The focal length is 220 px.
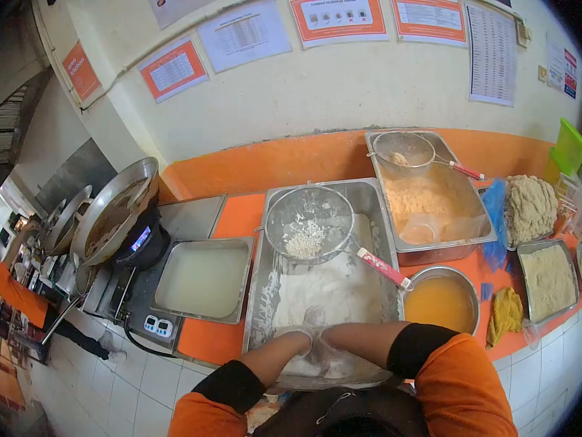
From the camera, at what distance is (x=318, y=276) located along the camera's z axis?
2.044ft

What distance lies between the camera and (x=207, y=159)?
102.9 centimetres

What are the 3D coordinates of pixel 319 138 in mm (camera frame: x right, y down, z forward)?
(121, -333, 890)

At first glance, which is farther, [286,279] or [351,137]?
[351,137]

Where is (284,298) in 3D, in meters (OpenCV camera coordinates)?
(-0.015, 0.225, 0.600)

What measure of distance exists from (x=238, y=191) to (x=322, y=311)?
809 millimetres

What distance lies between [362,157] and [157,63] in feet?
3.185

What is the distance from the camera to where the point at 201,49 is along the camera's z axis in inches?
23.83

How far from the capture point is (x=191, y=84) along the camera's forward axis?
719 mm

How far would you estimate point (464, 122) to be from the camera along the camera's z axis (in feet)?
2.247

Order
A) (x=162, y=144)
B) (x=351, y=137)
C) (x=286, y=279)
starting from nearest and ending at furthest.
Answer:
1. (x=286, y=279)
2. (x=351, y=137)
3. (x=162, y=144)

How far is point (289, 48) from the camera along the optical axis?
23.58 inches

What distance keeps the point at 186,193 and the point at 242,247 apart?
29.60 inches

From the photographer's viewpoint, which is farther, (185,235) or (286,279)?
(185,235)

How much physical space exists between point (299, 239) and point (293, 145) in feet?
1.599

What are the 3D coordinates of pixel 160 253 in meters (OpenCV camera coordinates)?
(-0.540, 0.146, 0.804)

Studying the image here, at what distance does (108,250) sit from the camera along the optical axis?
0.511m

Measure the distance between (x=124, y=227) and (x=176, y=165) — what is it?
625mm

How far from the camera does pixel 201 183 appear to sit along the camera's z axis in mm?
1140

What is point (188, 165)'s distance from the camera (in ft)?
3.460

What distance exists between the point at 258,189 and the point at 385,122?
0.689 m

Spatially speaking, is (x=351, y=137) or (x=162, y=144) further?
(x=162, y=144)

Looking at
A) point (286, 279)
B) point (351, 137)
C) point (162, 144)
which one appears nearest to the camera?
point (286, 279)
